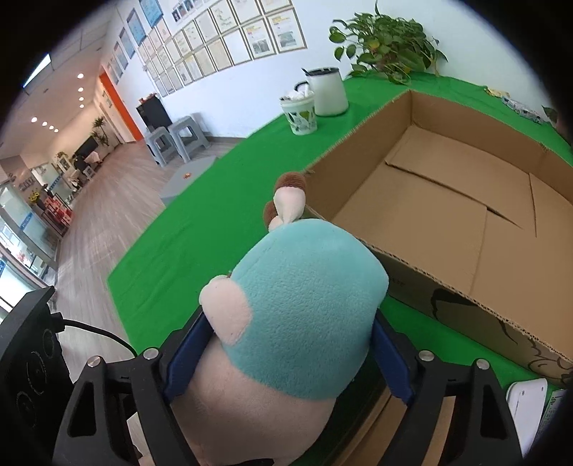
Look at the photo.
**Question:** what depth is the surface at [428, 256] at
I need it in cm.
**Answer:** Around 18.9 cm.

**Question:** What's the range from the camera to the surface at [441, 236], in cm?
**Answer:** Around 19.7 cm.

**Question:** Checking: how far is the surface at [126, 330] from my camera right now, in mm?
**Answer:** Around 242 mm.

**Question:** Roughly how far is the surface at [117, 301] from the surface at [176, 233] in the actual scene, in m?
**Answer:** Around 0.164 m.

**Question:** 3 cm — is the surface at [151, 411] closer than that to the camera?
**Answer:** No.

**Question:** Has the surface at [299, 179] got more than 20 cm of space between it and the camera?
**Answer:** No.

